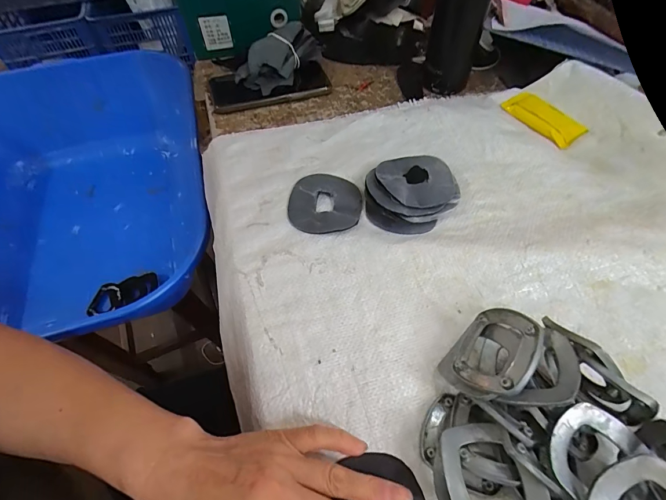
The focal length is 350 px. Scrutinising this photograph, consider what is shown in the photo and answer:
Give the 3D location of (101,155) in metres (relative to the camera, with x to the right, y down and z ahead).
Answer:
(-0.519, -0.211, 0.789)

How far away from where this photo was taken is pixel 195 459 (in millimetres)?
223

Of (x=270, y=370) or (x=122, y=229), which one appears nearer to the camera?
(x=270, y=370)

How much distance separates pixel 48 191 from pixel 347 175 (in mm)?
677

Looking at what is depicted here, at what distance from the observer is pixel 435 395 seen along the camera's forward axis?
10.74 inches

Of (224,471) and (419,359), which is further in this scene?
(419,359)

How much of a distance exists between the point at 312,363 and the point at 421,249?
15.2 centimetres

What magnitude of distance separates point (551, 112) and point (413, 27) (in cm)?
27.2

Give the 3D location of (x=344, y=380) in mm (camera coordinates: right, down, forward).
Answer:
(9, 104, 281)

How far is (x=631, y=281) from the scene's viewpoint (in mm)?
321

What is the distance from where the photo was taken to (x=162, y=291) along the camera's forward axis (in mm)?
433

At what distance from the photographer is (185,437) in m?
0.24

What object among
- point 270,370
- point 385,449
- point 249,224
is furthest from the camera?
point 249,224

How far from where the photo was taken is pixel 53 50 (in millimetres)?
1460

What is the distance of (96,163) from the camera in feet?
2.56

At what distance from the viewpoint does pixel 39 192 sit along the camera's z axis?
71.6 centimetres

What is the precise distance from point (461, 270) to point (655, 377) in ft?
0.55

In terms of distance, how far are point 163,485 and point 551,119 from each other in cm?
54.1

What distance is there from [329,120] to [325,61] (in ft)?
0.46

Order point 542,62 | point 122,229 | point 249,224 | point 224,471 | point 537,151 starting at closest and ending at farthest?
1. point 224,471
2. point 249,224
3. point 537,151
4. point 542,62
5. point 122,229

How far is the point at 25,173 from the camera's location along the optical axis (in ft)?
2.41

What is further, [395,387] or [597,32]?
[597,32]

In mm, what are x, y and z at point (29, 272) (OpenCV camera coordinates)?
(-564, 41, 653)
